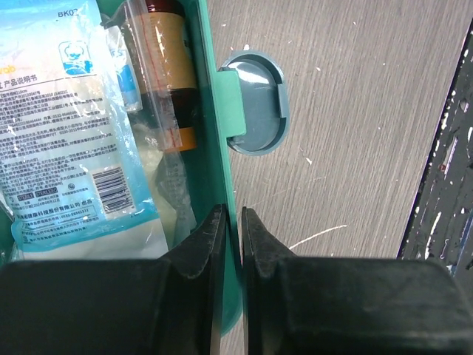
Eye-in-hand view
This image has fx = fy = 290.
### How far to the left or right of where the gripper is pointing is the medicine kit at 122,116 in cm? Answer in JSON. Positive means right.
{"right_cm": -6.0}

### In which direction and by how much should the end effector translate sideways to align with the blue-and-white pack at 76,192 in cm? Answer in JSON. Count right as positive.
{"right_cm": -8.7}

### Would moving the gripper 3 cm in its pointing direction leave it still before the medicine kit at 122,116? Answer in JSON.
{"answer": true}

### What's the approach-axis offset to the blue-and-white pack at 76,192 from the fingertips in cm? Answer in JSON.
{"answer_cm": 1.4}

